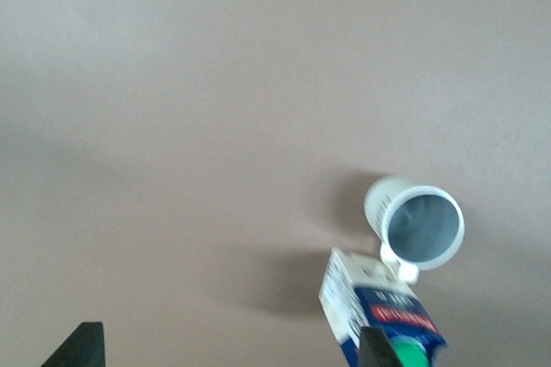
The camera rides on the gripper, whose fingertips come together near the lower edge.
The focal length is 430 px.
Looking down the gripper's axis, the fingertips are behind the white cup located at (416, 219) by 14 inches.
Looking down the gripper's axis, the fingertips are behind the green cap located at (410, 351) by 7 inches.
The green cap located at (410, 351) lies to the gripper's right.
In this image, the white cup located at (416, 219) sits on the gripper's right.
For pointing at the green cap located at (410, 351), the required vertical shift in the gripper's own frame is down.
